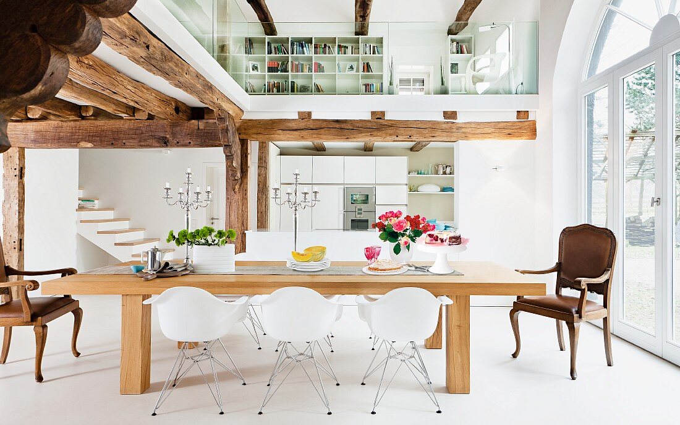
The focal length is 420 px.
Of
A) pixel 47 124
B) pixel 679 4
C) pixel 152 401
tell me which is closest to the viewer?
pixel 152 401

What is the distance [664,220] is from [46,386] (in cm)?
474

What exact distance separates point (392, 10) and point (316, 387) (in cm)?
602

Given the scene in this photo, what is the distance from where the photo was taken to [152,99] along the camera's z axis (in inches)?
170

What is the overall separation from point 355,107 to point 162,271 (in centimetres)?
338

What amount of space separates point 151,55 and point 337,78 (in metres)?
2.89

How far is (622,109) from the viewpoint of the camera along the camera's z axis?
12.7 feet

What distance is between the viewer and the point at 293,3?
21.9ft

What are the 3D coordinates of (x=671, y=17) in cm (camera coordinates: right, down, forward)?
(262, -154, 332)

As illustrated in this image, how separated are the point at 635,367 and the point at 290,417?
2.62 metres

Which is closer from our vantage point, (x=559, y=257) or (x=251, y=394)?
(x=251, y=394)

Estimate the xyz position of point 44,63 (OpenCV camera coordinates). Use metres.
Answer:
(-0.83, -0.42, 1.18)

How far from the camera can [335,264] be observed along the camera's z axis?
11.3 ft

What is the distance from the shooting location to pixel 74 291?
2.60 metres

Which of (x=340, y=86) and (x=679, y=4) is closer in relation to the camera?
(x=679, y=4)

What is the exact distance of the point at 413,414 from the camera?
2.45 metres

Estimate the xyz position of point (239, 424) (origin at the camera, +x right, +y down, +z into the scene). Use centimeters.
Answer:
(-56, 117, 233)

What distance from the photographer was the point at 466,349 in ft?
8.95

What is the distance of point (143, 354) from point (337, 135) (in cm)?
356

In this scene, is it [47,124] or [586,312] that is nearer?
[586,312]

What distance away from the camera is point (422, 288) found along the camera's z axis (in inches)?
100

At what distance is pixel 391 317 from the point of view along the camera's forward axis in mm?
2477

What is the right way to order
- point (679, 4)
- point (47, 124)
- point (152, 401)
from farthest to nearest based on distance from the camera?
point (47, 124) > point (679, 4) > point (152, 401)
